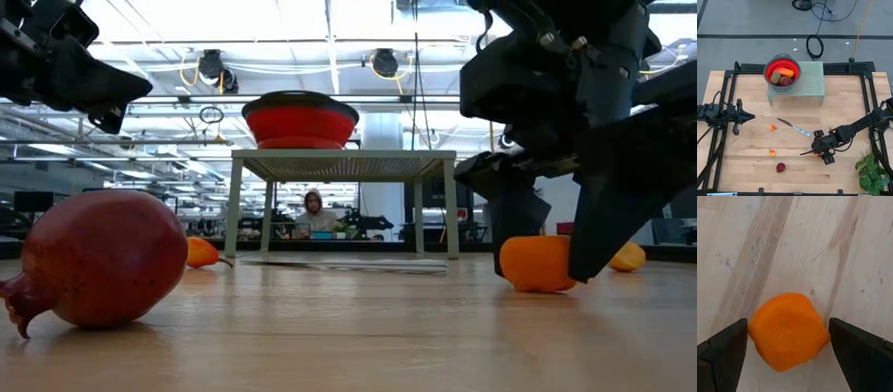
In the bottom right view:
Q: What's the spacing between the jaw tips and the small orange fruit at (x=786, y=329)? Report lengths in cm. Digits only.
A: 2.4
